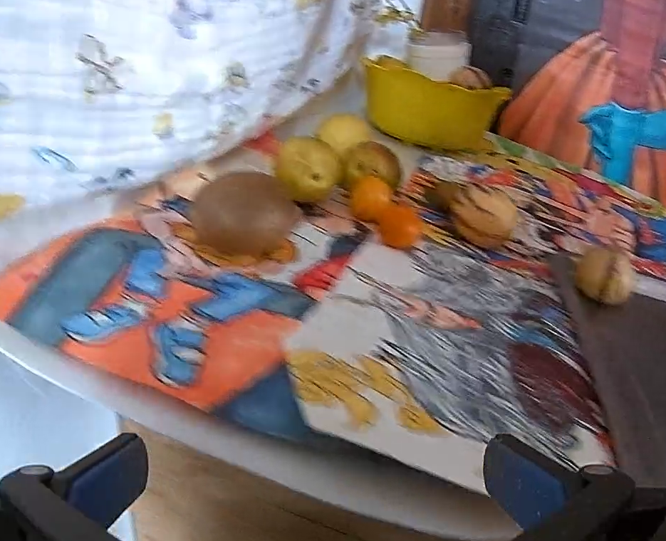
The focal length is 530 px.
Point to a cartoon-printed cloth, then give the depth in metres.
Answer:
(196, 329), 0.234 metres

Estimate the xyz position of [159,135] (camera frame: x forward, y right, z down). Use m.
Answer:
(0.286, -0.098, -0.079)

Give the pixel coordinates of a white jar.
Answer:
[435, 50]

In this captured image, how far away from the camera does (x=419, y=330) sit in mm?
276

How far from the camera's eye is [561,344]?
0.28 m

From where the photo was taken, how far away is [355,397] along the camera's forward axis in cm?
20.1

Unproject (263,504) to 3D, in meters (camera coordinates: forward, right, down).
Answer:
(0.384, -0.054, 0.183)

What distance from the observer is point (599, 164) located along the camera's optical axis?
38.98 inches

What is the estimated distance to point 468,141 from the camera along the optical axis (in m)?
0.68

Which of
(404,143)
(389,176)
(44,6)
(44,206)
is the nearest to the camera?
(44,6)

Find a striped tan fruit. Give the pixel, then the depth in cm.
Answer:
(481,214), 39.3 cm

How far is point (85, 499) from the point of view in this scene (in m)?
0.09

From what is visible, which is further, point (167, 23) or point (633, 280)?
point (633, 280)

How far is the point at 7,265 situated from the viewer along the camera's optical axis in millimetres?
240

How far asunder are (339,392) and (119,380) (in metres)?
0.09

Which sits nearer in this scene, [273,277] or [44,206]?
[44,206]

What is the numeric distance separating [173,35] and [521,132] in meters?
0.90

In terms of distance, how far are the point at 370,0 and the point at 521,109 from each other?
50.9cm

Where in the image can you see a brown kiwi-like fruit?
(246, 217)

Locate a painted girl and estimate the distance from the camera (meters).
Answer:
[661, 30], 0.834 meters

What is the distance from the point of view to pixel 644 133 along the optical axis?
3.060 feet

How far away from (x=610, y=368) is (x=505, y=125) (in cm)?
82.9
